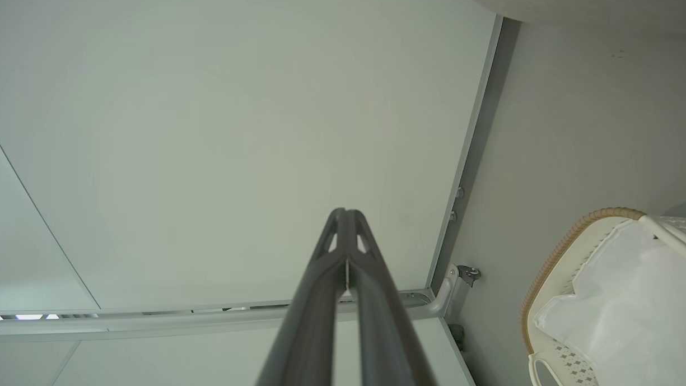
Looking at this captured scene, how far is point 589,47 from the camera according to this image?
47.5cm

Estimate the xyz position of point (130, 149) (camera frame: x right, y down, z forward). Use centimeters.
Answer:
(-51.7, -10.6, 64.7)

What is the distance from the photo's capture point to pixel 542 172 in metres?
0.591

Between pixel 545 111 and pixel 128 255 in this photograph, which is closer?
pixel 545 111

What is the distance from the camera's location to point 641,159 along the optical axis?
403 millimetres

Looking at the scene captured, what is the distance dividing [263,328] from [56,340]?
61.2cm

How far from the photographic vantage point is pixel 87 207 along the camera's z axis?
2.324 ft

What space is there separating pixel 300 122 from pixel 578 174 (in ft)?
1.913

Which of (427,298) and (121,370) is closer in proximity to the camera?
(121,370)

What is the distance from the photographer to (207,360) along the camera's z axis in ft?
2.461

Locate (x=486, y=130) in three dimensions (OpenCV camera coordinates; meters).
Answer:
(0.405, -0.175, 0.780)

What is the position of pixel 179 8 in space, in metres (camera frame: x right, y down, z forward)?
(-0.327, -0.369, 0.531)

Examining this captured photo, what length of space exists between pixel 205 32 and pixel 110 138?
34.4 cm

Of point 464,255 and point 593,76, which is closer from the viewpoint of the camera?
point 593,76

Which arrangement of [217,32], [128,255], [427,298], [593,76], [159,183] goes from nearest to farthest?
[593,76], [217,32], [159,183], [128,255], [427,298]

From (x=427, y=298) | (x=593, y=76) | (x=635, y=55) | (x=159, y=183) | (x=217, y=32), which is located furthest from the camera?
(x=427, y=298)

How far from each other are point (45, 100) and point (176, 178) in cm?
31.7

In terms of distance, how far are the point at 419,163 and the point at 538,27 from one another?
38.7 cm

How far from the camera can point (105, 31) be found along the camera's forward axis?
1.733 feet

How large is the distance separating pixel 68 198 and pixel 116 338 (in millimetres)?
437

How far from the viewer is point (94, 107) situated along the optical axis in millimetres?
592

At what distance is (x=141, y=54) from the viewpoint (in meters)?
0.559

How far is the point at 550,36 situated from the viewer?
55.5cm
